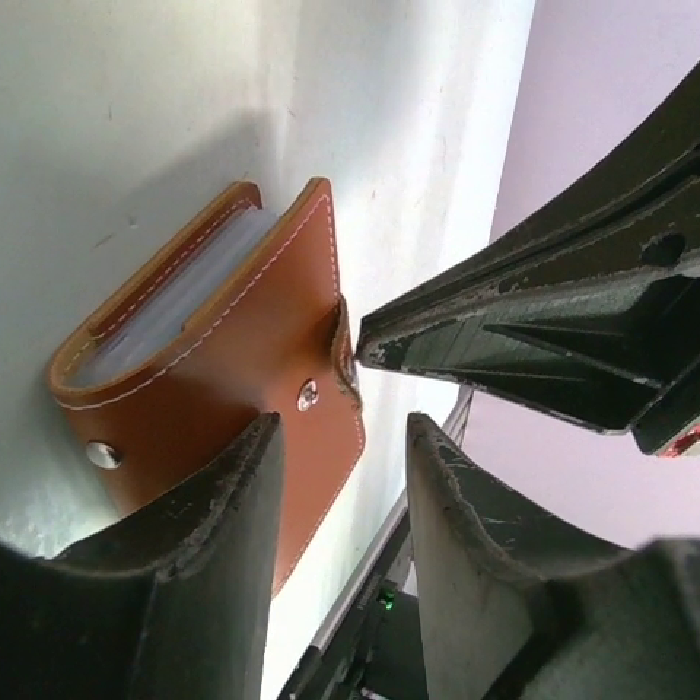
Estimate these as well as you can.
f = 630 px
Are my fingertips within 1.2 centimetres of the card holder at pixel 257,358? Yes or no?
no

